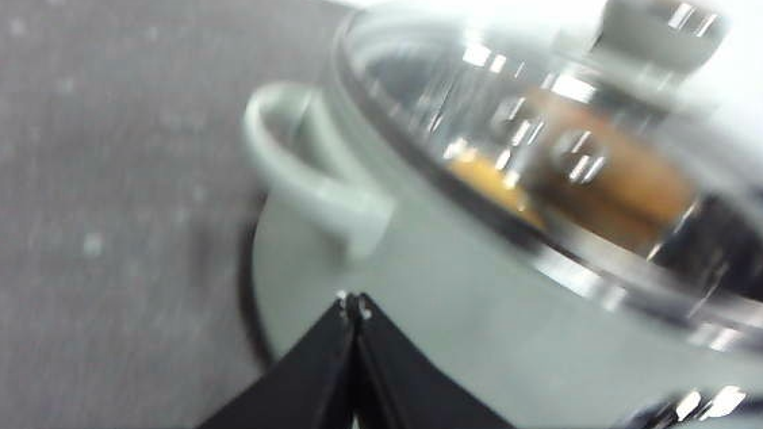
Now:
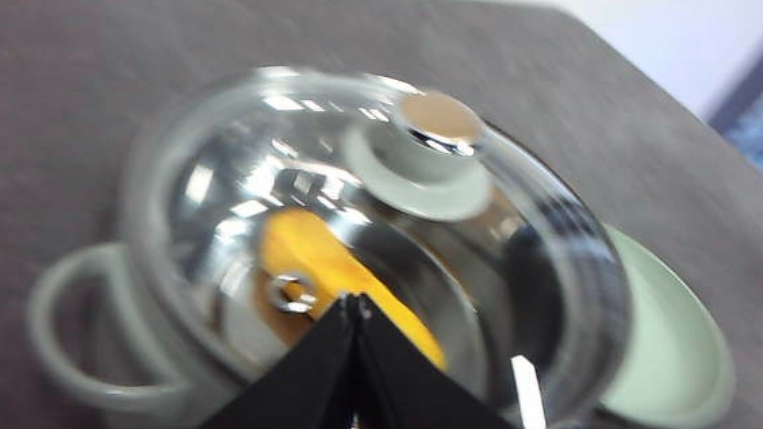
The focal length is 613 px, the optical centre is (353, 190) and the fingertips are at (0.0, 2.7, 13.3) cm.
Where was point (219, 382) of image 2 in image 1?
[433, 203]
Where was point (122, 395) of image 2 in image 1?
[329, 198]
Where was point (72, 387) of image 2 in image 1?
[283, 180]
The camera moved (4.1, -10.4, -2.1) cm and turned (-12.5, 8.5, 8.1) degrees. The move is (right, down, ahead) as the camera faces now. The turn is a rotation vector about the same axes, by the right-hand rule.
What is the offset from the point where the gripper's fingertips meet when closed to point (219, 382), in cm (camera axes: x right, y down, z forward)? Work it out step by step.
Same point in image 1: (433, 203)
Lens distortion: small
Without the rotation = (433, 203) rotated by (12.5, -8.5, -8.1) degrees = (334, 63)
Shift in y = 63 - 382 = -319 px
Pixels from centre = 63 - 190 = -127 px
Depth = (focal length * move down - pixels from centre * move ahead) / shift = (613 * (-10.4) - (-127) * (-2.1)) / (-319) = (-6375.2 - 266.7) / (-319) = -6641.9 / (-319) = 20.8 cm
Right of the camera = (x - centre x) * depth / focal length = (219 - 353) * 20.8 / 613 = -4.5 cm
Down from the camera = (y - centre y) * depth / focal length = (382 - 190) * 20.8 / 613 = 6.5 cm
From the fingertips = (right, down, depth) - fingertips = (-4.5, 6.5, 20.8) - (0.0, 2.7, 13.3) = (-4.5, 3.8, 7.5) cm
Would closing now pinch that exact spot? no
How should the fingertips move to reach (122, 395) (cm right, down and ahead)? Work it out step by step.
Same point in image 1: (329, 198)
Lens distortion: small
Without the rotation = (329, 198) rotated by (12.5, -8.5, -8.1) degrees = (227, 72)
Shift in y = 72 - 395 = -323 px
Pixels from centre = 72 - 190 = -118 px
Depth = (focal length * move down - pixels from centre * move ahead) / shift = (613 * (-10.4) - (-118) * (-2.1)) / (-323) = (-6375.2 - 247.8) / (-323) = -6623 / (-323) = 20.5 cm
Right of the camera = (x - centre x) * depth / focal length = (122 - 353) * 20.5 / 613 = -7.7 cm
Down from the camera = (y - centre y) * depth / focal length = (395 - 190) * 20.5 / 613 = 6.9 cm
From the fingertips = (right, down, depth) - fingertips = (-7.7, 6.9, 20.5) - (0.0, 2.7, 13.3) = (-7.7, 4.2, 7.2) cm
Would closing now pinch that exact spot? no
